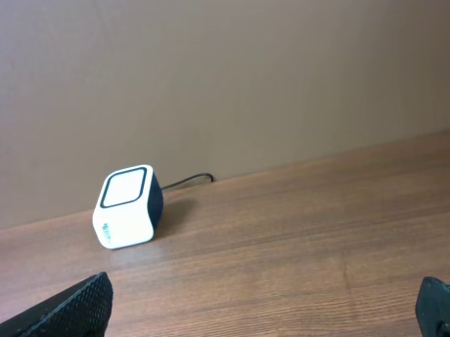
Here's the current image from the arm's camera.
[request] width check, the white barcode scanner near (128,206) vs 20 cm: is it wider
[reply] no
